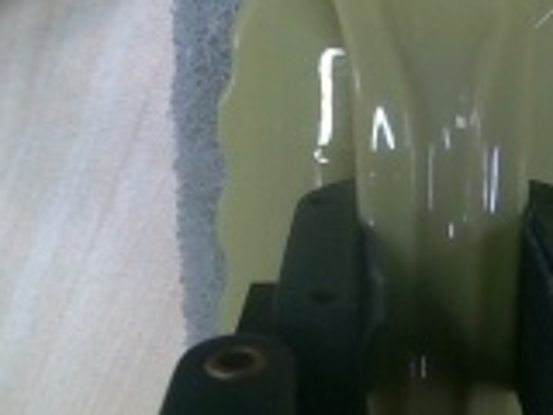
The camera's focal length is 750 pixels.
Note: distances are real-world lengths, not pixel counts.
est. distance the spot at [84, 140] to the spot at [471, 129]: 12.2 cm
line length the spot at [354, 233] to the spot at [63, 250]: 12.2 cm
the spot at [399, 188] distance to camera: 9.1 cm
